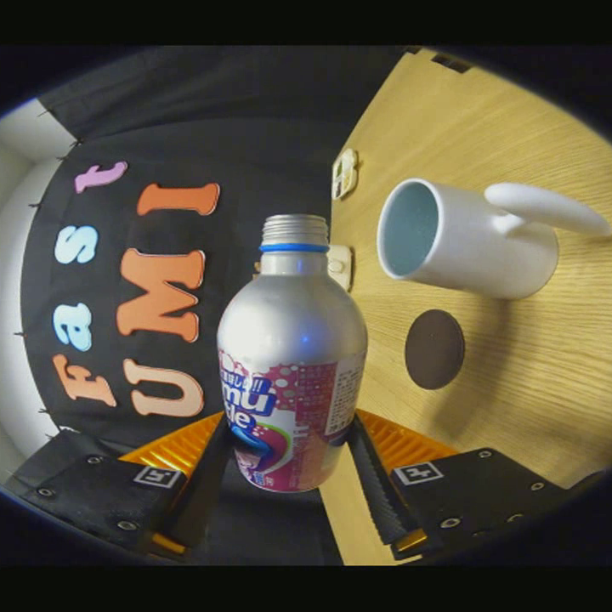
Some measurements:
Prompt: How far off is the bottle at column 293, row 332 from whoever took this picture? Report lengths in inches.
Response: 4 inches

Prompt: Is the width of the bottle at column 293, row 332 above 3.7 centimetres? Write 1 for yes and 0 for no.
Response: 1

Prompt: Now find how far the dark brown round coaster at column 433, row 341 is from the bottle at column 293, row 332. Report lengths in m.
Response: 0.17 metres

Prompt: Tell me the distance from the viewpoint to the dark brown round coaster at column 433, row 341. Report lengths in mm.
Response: 204 millimetres

